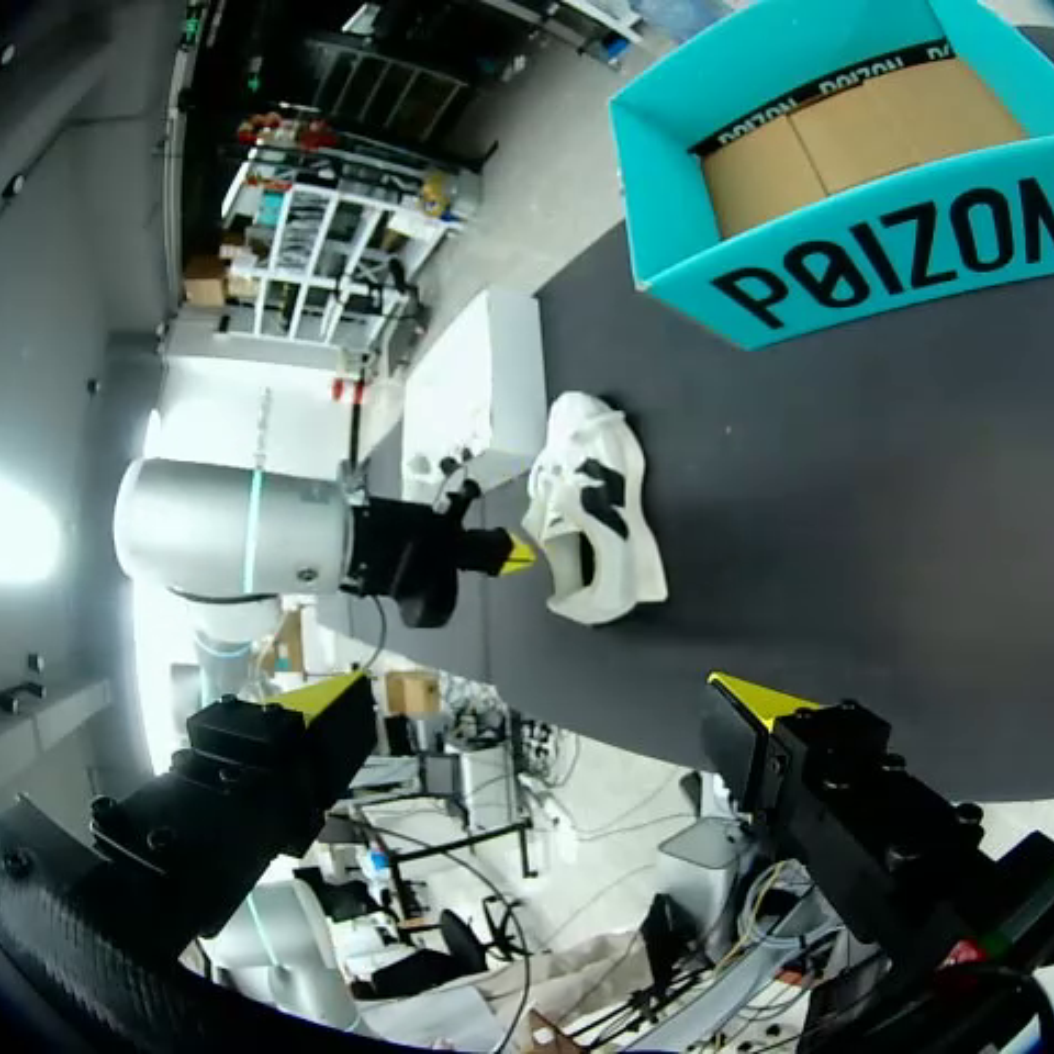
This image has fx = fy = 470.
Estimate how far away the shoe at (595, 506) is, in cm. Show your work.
Physical size ≈ 13.9 cm
Edges: (524, 519), (641, 498)
Size in the image = √((641 - 524)² + (519 - 498)²) = 119 px
Distance = focal length · physical size / size in the image = 470 · 13.9 / 119 = 54.9 cm
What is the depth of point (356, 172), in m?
2.523
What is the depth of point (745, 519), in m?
0.413
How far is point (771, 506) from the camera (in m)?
0.390
